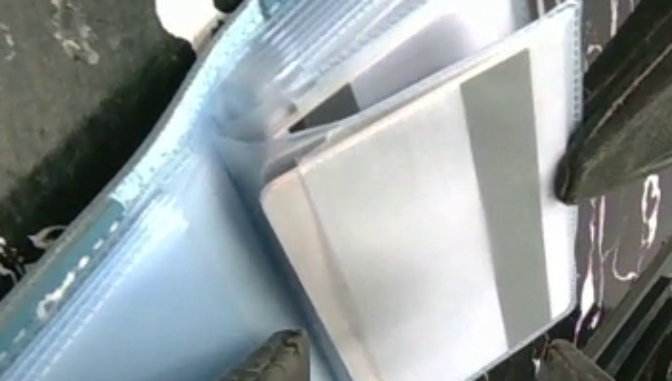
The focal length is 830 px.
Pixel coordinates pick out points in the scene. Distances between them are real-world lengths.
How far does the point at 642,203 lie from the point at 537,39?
0.833ft

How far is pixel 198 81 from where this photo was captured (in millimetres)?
128

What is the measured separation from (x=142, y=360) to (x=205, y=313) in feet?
0.041

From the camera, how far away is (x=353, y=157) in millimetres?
128

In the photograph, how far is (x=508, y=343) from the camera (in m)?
0.184

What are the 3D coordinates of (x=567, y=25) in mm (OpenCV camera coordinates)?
(38, -27, 135)

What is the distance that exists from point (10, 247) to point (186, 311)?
2.5cm

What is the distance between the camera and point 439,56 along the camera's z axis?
0.144 m

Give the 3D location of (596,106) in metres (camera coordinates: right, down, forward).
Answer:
(0.048, -0.016, 0.150)

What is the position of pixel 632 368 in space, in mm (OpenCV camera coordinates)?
(146, 87, 387)

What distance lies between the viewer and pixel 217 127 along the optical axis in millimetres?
127

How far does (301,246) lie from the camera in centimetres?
13.3

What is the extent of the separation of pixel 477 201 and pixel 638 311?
0.908 feet

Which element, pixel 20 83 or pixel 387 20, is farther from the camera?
pixel 387 20

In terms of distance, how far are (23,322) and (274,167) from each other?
0.131 ft

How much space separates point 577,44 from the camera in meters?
0.139

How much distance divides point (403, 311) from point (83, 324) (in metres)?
0.062

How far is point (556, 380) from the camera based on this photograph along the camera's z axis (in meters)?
0.124

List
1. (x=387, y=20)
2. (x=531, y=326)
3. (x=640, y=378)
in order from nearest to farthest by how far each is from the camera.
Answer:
(x=387, y=20)
(x=531, y=326)
(x=640, y=378)

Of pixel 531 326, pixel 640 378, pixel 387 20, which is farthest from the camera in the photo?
pixel 640 378

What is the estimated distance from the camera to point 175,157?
124mm

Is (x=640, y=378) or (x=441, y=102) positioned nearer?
(x=441, y=102)

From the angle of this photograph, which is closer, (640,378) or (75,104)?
(75,104)
